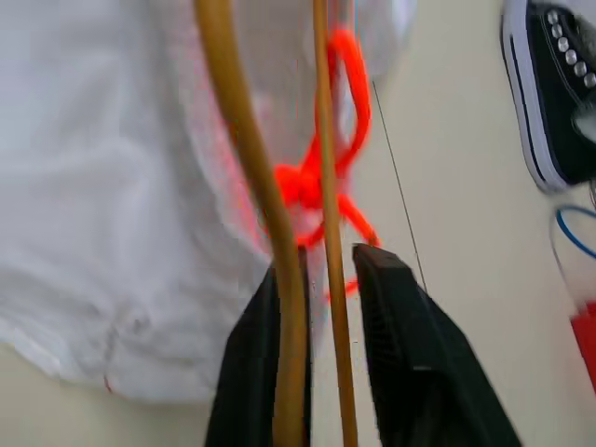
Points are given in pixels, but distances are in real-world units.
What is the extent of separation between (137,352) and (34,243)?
0.065m

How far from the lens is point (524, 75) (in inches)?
16.06

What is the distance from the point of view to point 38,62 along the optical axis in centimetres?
16.7

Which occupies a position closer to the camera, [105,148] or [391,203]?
[105,148]

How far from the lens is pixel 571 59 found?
403mm

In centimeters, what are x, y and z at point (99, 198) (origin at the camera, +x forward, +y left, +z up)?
(16.9, 9.0, 1.1)

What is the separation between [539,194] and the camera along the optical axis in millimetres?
408

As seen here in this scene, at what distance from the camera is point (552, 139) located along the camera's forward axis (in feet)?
1.270

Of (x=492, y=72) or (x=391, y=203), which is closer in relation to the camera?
(x=391, y=203)

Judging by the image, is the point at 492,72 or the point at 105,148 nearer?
the point at 105,148

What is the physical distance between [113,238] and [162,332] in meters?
0.050

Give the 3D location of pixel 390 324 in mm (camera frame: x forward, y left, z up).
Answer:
(65, -17, -18)

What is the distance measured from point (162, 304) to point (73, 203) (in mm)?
61

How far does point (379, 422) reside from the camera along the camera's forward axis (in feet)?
0.237

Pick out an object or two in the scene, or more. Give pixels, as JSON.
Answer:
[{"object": "orange drawstring", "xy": [308, 186]}]

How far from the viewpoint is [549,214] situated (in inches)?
16.13

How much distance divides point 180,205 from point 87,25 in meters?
0.100

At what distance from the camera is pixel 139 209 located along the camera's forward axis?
0.176 m
